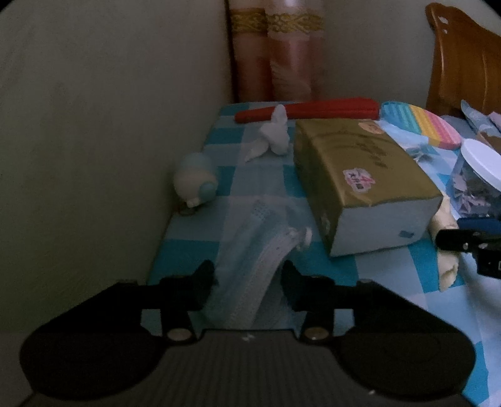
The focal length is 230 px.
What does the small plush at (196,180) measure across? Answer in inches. 1.7in
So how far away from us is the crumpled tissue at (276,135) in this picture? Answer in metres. 0.267m
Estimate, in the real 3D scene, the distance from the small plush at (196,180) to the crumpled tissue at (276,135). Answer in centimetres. 12.2cm
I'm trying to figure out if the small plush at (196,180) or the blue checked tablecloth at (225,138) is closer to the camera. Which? the small plush
